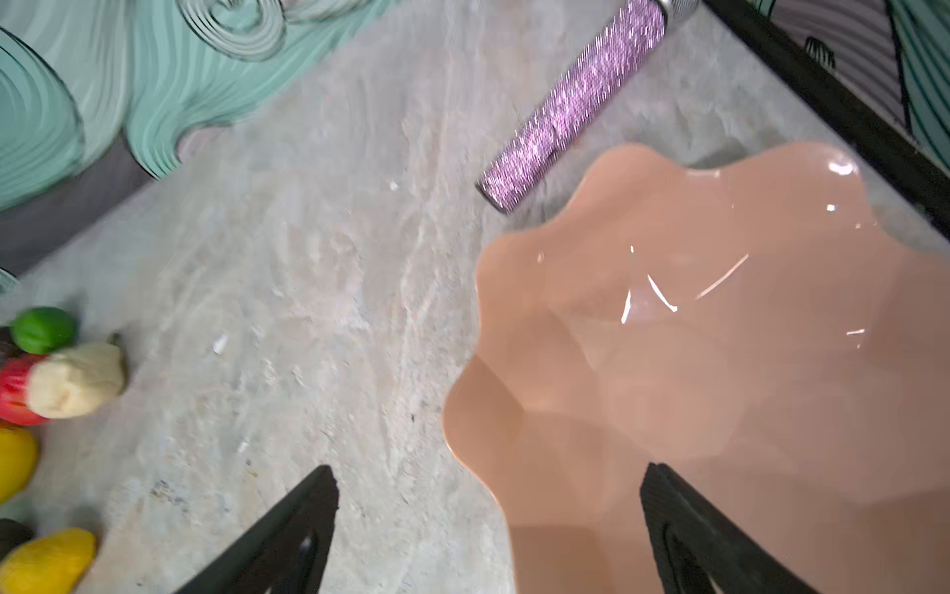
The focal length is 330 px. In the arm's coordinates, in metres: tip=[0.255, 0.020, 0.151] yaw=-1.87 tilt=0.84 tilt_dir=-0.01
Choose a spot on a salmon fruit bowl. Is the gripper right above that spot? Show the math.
Salmon fruit bowl: pixel (720, 334)
Going straight down, the gripper lands at: (550, 442)
Offset right in the image ≈ 0.112 m
Offset up in the image ≈ 0.062 m
Image right, in the arm's axes = (cos(yaw), sin(yaw)) = (cos(-1.87), sin(-1.87)) = (-0.295, -0.956)
Image up, in the arm's axes = (-sin(yaw), cos(yaw)) = (0.956, -0.295)
Move = offset right × image right + offset up × image up = 0.112 × (-0.295, -0.956) + 0.062 × (0.956, -0.295) = (0.026, -0.125) m
New position = tip + move = (0.255, 0.020) + (0.026, -0.125) = (0.281, -0.105) m
Length of the move = √(0.026² + (-0.125)²) = 0.128 m
Lined up (within 0.02 m)? 0.128 ≥ 0.02, so no
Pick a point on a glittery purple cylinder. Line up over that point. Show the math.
Glittery purple cylinder: pixel (575, 103)
Going straight down, the gripper lands at: (550, 442)
Offset right in the image ≈ 0.038 m
Offset up in the image ≈ 0.228 m
Image right, in the arm's axes = (cos(yaw), sin(yaw)) = (cos(-1.87), sin(-1.87)) = (-0.295, -0.956)
Image up, in the arm's axes = (-sin(yaw), cos(yaw)) = (0.956, -0.295)
Move = offset right × image right + offset up × image up = 0.038 × (-0.295, -0.956) + 0.228 × (0.956, -0.295) = (0.207, -0.104) m
New position = tip + move = (0.255, 0.020) + (0.207, -0.104) = (0.462, -0.084) m
Length of the move = √(0.207² + (-0.104)²) = 0.232 m
Lined up to begin with (within 0.02 m)? 0.232 ≥ 0.02, so no
